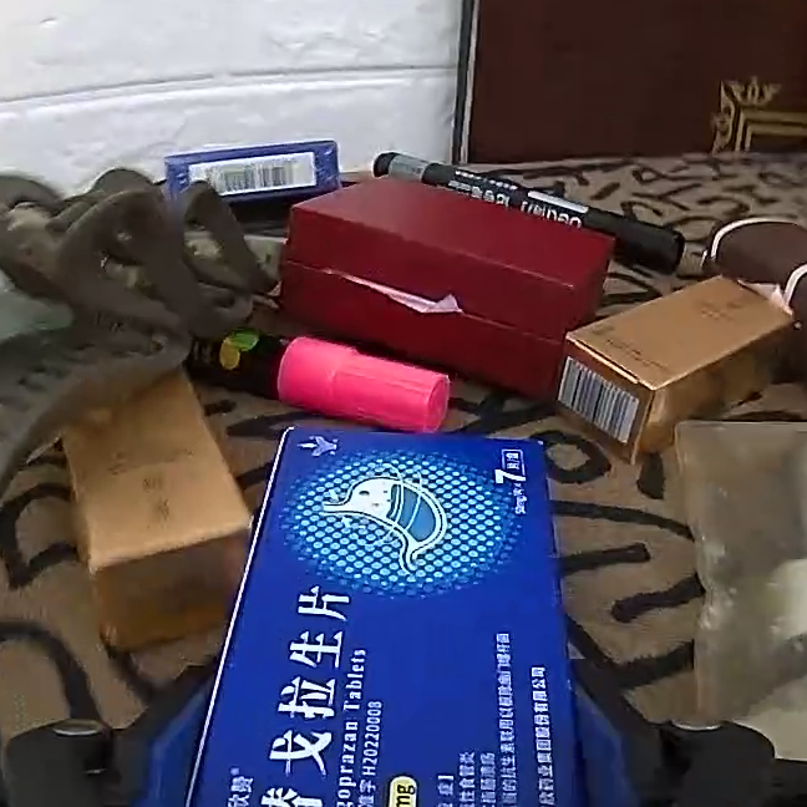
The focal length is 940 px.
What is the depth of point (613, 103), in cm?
45.4
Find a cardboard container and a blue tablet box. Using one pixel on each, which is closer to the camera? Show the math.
Cardboard container: at (160, 513), depth ≈ 18.2 cm
Blue tablet box: at (387, 755), depth ≈ 11.4 cm
Depths: 11.4 < 18.2
Closer: blue tablet box
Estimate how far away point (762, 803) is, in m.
0.082
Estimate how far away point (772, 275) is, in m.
0.271
